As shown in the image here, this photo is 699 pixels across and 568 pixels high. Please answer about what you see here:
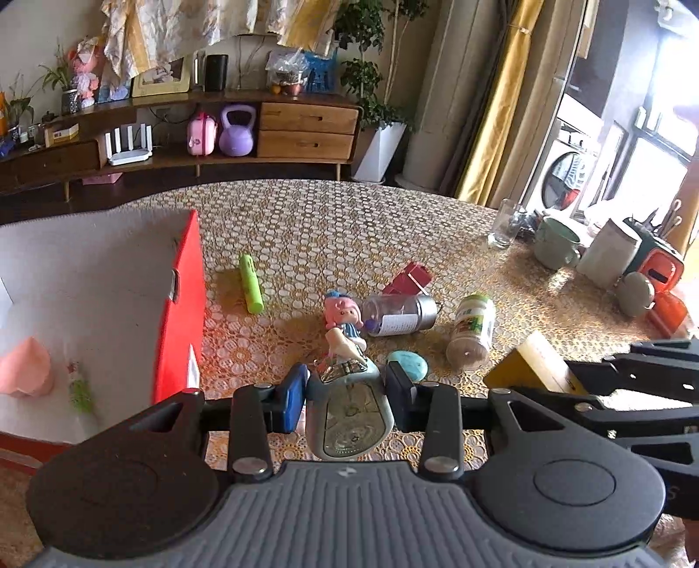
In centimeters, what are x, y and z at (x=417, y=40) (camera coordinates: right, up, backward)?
(40.4, 142.3, -143.7)

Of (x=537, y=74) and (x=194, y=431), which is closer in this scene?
(x=194, y=431)

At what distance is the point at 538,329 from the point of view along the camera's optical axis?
0.40 m

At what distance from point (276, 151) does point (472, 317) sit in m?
1.49

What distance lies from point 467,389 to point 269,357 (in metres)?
0.19

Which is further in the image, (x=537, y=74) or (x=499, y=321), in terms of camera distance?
(x=537, y=74)

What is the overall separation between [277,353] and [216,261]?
0.516 ft

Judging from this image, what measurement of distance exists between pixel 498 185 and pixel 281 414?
193.9 centimetres

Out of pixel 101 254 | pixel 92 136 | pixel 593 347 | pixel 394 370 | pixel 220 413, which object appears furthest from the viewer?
pixel 92 136

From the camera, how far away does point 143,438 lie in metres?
0.06

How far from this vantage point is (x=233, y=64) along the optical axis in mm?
1407

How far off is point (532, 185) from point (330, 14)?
1.50 meters

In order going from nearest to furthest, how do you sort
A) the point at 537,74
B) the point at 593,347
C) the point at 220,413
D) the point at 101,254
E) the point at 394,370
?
the point at 220,413
the point at 394,370
the point at 101,254
the point at 593,347
the point at 537,74

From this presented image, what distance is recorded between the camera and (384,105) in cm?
156.0

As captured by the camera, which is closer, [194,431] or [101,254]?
[194,431]

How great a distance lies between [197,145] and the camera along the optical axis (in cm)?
137.0

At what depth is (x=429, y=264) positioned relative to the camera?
1.496ft

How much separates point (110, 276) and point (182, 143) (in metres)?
1.66

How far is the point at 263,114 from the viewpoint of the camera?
1373 millimetres

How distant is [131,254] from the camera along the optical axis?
0.864ft

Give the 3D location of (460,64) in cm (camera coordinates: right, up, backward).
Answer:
(60.6, 121.2, -137.0)

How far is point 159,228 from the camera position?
256mm

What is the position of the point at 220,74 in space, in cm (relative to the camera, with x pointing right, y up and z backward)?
(-66.1, 113.1, -135.4)
